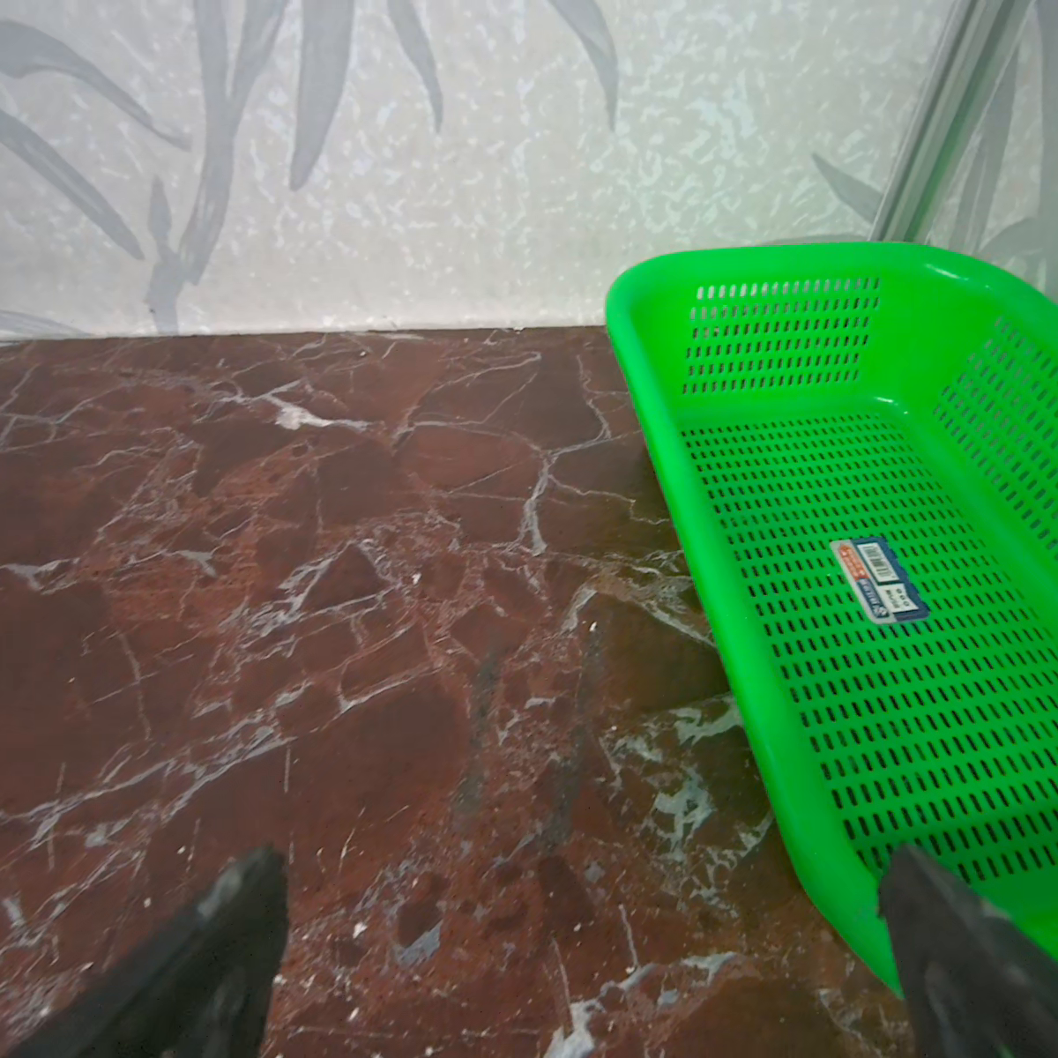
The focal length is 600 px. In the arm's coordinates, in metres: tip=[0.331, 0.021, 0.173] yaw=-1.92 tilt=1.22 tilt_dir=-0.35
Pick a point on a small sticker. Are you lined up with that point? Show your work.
Small sticker: pixel (875, 579)
Going straight down, the gripper lands at: (563, 1015)
Offset right in the picture ≈ 0.173 m
Offset up in the picture ≈ 0.180 m
Picture right, in the arm's axes = (cos(yaw), sin(yaw)) = (cos(-1.92), sin(-1.92)) = (-0.342, -0.940)
Picture up, in the arm's axes = (-sin(yaw), cos(yaw)) = (0.940, -0.342)
Move = offset right × picture right + offset up × picture up = 0.173 × (-0.342, -0.940) + 0.180 × (0.940, -0.342) = (0.110, -0.224) m
New position = tip + move = (0.331, 0.021) + (0.110, -0.224) = (0.441, -0.203) m
Distance to move = √(0.110² + (-0.224)²) = 0.250 m
Lined up (within 0.02 m)? 0.250 ≥ 0.02, so no
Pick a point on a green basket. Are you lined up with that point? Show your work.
Green basket: pixel (760, 262)
Going straight down, the gripper lands at: (563, 1015)
Offset right in the picture ≈ 0.121 m
Offset up in the picture ≈ 0.345 m
Picture right, in the arm's axes = (cos(yaw), sin(yaw)) = (cos(-1.92), sin(-1.92)) = (-0.342, -0.940)
Picture up, in the arm's axes = (-sin(yaw), cos(yaw)) = (0.940, -0.342)
Move = offset right × picture right + offset up × picture up = 0.121 × (-0.342, -0.940) + 0.345 × (0.940, -0.342) = (0.283, -0.232) m
New position = tip + move = (0.331, 0.021) + (0.283, -0.232) = (0.614, -0.211) m
Distance to move = √(0.283² + (-0.232)²) = 0.366 m
Lined up (within 0.02 m)? 0.366 ≥ 0.02, so no
